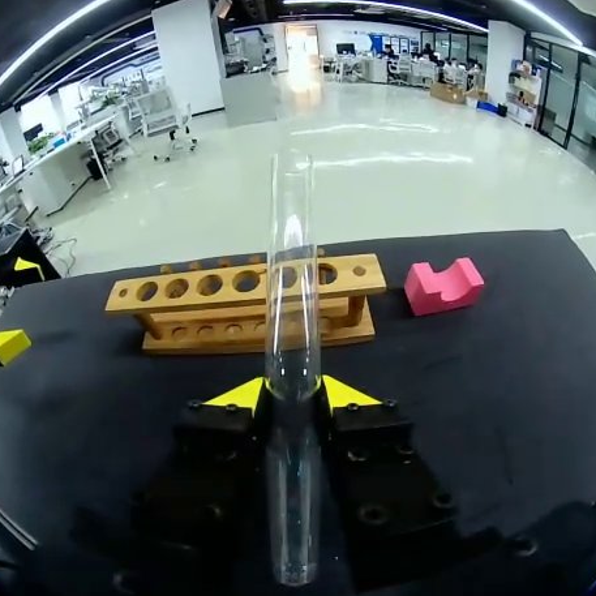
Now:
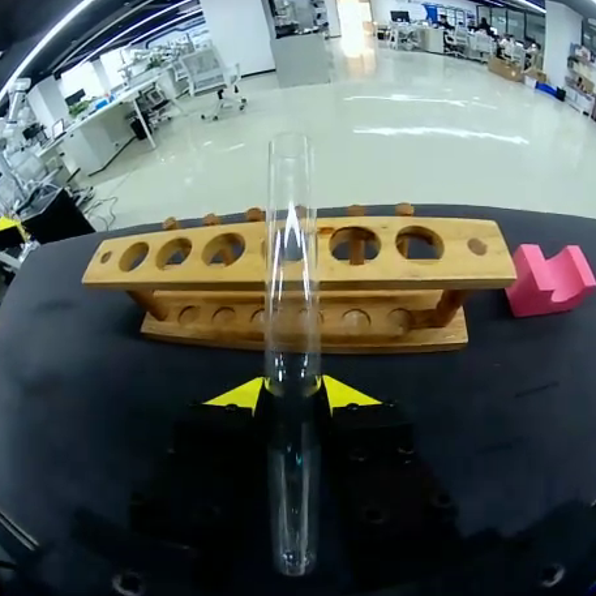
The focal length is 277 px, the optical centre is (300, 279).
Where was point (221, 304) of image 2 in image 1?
[202, 324]
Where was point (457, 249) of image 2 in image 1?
[345, 274]
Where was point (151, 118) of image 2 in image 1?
[106, 158]
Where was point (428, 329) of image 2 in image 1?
[345, 327]
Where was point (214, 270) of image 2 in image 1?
[206, 297]
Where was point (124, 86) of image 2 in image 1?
[80, 123]
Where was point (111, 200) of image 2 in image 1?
[70, 241]
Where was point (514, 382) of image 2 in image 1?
[418, 359]
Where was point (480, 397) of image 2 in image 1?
[390, 370]
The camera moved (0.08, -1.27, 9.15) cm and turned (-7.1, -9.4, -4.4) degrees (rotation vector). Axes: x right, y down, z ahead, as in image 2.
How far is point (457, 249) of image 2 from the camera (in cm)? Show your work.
In image 1: (345, 274)
Lens distortion: too large to triangulate
Depth ≈ 10.6 cm
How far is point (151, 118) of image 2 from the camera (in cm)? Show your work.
In image 1: (106, 158)
Lens distortion: too large to triangulate
Depth ≈ 298.8 cm
